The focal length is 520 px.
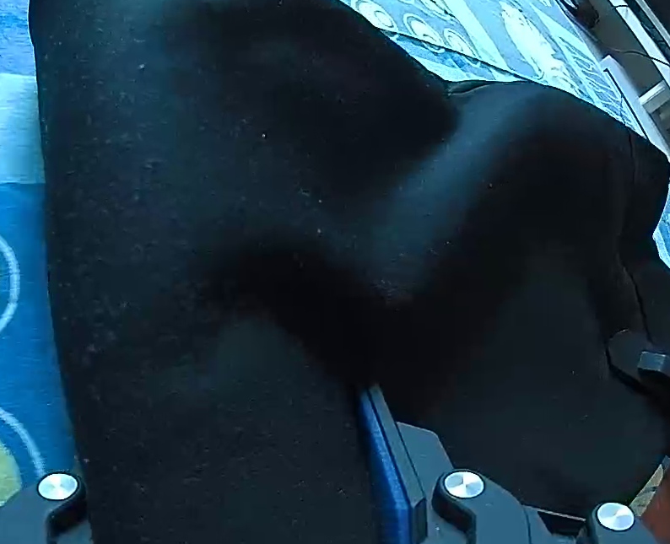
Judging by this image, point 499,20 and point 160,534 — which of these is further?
point 499,20

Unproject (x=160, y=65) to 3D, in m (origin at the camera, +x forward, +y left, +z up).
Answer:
(0.115, 0.042, 0.051)

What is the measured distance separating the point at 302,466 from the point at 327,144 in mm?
89

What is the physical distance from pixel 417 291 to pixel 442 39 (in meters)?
0.255

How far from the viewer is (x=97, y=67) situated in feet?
0.358

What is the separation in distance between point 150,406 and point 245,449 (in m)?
0.020

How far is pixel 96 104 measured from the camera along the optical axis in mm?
107

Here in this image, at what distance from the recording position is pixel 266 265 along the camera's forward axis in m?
0.113

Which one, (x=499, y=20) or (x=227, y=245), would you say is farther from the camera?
(x=499, y=20)

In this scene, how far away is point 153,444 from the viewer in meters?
0.087

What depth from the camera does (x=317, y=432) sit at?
105 mm

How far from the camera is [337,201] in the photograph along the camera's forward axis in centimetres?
14.1

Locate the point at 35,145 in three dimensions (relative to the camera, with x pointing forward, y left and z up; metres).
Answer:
(0.129, 0.085, 0.037)

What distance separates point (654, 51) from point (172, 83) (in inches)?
65.47

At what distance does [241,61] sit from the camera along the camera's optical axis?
0.428ft

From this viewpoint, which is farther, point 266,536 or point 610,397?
point 610,397

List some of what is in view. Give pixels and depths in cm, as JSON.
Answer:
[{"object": "black pants", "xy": [264, 237], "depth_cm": 11.5}]

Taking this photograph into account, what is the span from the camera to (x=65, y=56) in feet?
0.368
